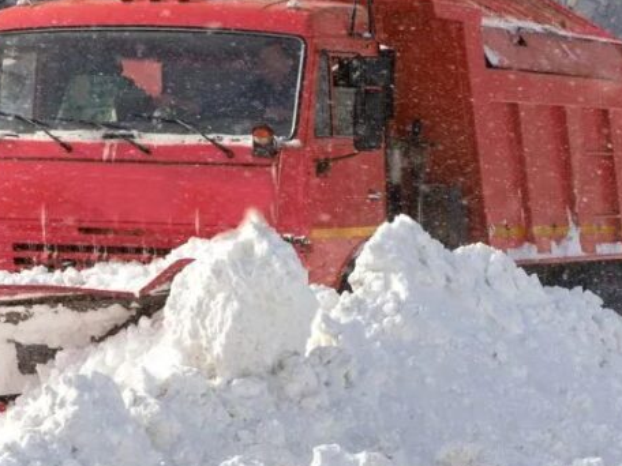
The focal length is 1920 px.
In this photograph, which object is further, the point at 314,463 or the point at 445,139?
the point at 445,139

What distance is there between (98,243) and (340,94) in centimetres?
154

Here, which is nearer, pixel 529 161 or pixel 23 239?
pixel 23 239

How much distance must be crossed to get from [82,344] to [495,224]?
4124mm

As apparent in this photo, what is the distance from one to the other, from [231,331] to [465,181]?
4026mm

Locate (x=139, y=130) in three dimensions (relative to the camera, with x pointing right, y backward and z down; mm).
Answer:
(-898, -10087, -540)

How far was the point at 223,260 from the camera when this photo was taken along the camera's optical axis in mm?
8382

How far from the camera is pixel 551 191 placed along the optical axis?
13.2 m

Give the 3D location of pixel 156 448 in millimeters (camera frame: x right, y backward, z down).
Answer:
(-646, -8000, 903)

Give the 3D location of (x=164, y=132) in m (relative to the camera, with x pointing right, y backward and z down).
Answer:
(-0.76, -10.03, -0.52)

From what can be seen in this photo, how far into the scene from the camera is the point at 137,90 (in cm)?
1023

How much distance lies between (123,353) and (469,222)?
3.92 m

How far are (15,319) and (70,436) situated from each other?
1028 millimetres

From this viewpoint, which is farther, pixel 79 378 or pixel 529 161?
pixel 529 161

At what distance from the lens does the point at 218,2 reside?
10622 millimetres

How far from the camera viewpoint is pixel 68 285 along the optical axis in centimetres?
869

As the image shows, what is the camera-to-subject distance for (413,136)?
11.8 m

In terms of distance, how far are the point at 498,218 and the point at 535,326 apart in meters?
2.03

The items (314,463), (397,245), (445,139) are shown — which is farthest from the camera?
(445,139)

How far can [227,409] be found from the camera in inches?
325

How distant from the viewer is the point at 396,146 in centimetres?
1165

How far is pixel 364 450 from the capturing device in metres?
8.35

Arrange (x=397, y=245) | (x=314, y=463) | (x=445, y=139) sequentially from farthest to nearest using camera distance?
(x=445, y=139) > (x=397, y=245) > (x=314, y=463)
